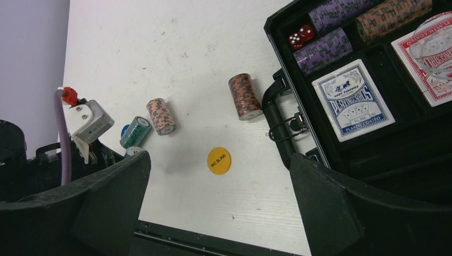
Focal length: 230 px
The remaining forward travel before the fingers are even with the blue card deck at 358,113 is 11.4 centimeters.
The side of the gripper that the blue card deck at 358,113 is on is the right.
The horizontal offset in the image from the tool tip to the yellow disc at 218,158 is 0.6 centimeters to the left.
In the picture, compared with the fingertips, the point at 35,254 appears lower.
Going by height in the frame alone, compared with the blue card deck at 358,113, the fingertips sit lower.
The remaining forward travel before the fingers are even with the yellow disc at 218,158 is 14.1 centimeters.
